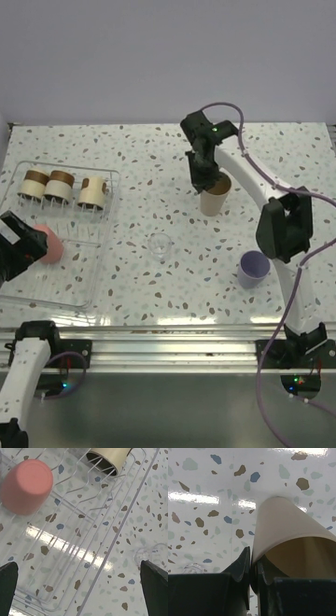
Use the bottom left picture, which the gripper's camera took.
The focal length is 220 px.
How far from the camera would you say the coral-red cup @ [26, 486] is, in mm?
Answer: 292 mm
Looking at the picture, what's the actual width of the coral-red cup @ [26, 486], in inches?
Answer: 2.5 in
